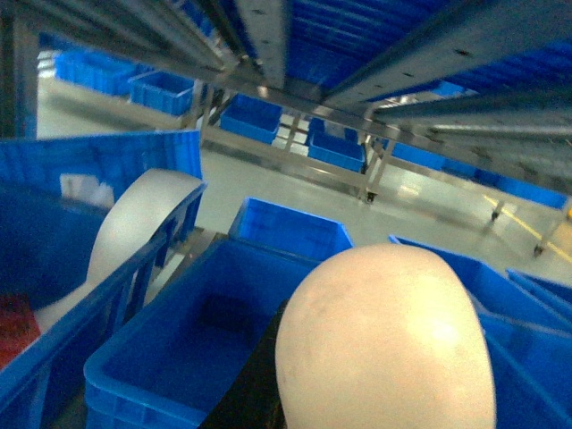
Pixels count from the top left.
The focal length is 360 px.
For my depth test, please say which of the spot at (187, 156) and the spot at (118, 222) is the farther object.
the spot at (187, 156)

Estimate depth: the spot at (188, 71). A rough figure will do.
around 83 cm

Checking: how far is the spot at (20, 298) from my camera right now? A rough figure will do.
around 58 cm

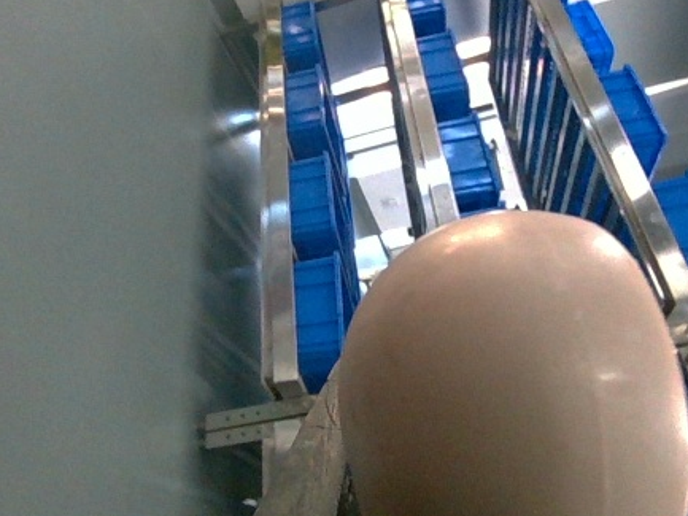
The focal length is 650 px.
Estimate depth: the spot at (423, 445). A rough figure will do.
around 7 cm

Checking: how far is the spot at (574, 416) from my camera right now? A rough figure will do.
around 7 cm

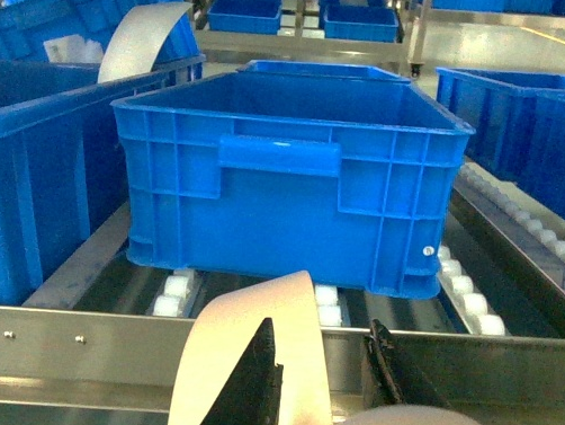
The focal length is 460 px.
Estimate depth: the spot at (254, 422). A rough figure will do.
around 7 cm

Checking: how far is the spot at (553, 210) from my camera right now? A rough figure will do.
around 71 cm

